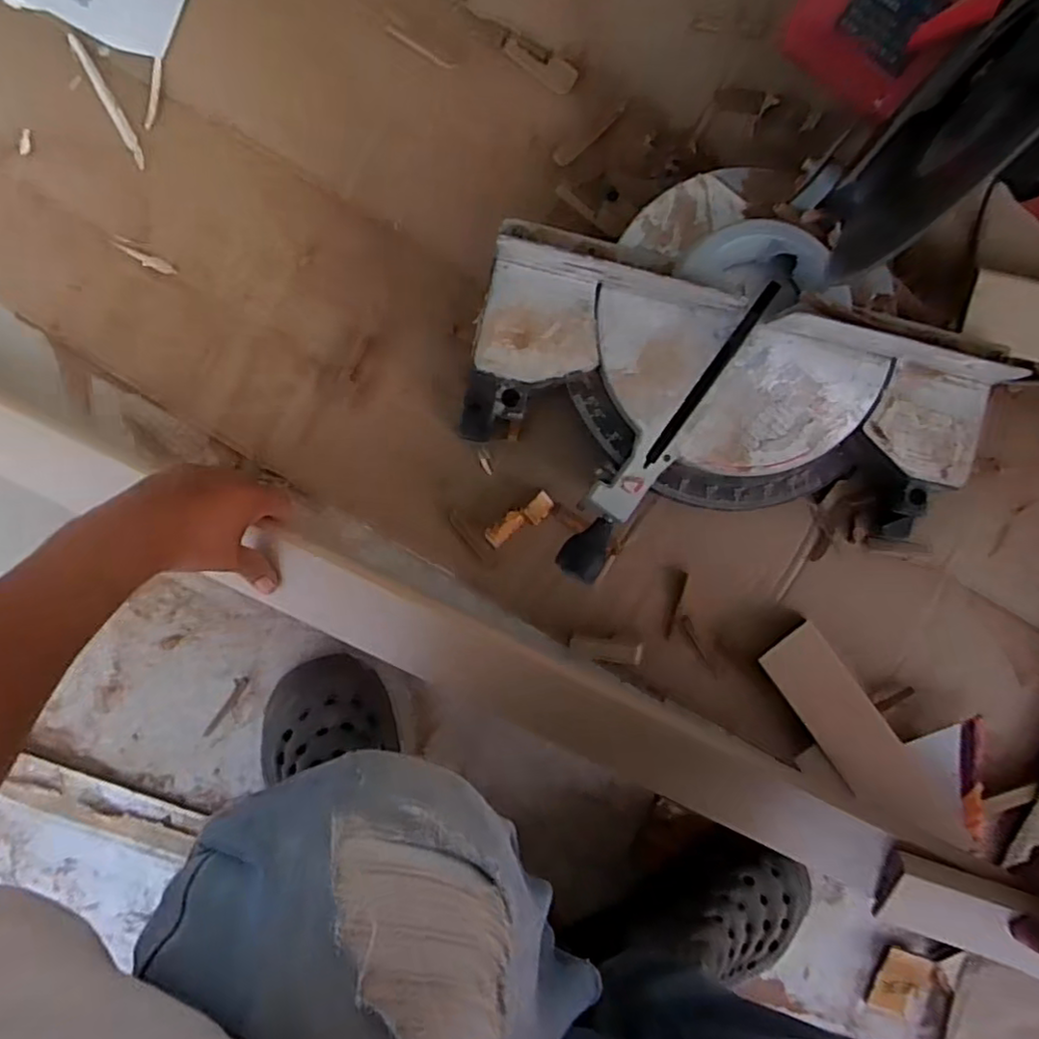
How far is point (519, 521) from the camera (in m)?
0.630
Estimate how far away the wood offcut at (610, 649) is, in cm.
64.2
